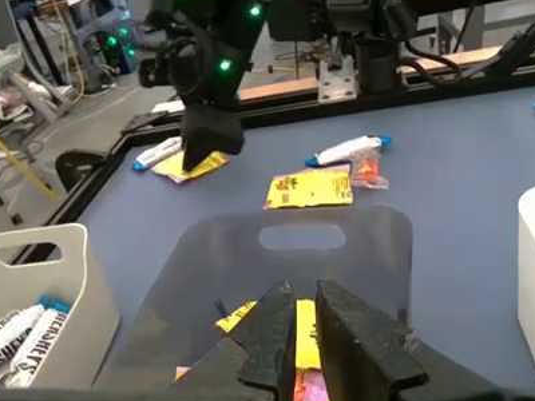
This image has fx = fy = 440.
Q: Fingertips to the yellow packet @ column 305, row 189, what's the distance (inches)?
A: My estimate: 12.9in.
